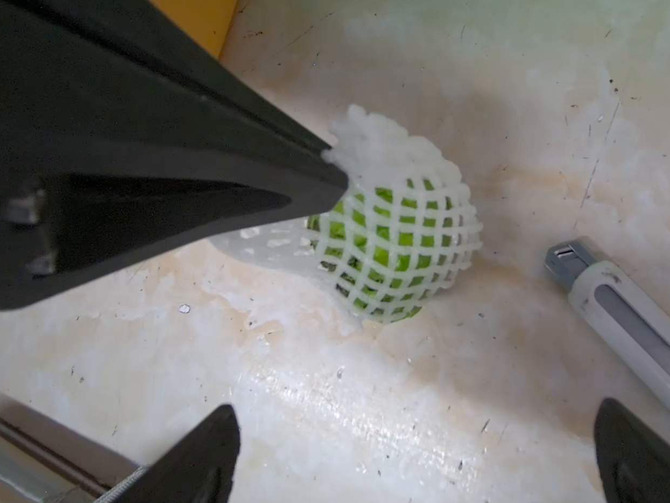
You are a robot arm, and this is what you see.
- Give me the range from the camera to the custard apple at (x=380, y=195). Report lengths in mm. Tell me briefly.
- I'd say 124 mm.
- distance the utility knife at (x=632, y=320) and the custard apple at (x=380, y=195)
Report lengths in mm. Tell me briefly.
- ~132 mm
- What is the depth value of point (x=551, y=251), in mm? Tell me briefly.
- It's about 165 mm away.
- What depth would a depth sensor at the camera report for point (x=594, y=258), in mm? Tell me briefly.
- Its depth is about 158 mm.
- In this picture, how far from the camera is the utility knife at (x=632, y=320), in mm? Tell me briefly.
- Somewhere near 146 mm.
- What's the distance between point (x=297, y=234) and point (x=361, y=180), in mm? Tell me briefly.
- I get 32 mm.
